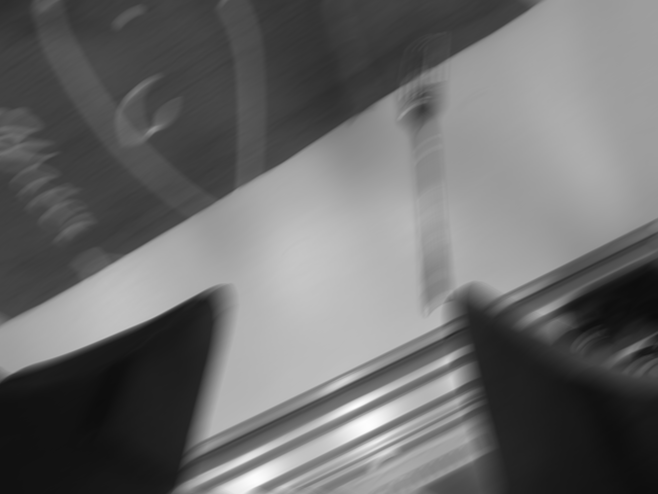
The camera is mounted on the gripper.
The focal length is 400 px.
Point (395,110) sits thirty centimetres from the camera.
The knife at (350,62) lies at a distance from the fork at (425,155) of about nine centimetres.
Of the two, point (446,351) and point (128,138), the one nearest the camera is point (128,138).
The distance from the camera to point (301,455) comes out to thirty-seven centimetres.
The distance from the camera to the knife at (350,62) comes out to twenty-nine centimetres.
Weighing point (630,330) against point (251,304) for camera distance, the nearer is point (251,304).
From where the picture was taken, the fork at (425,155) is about thirty-two centimetres away.
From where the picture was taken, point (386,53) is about twenty-nine centimetres away.
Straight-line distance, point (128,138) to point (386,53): nineteen centimetres.
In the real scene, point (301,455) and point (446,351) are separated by sixteen centimetres, point to point.
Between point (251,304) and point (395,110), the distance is nineteen centimetres.
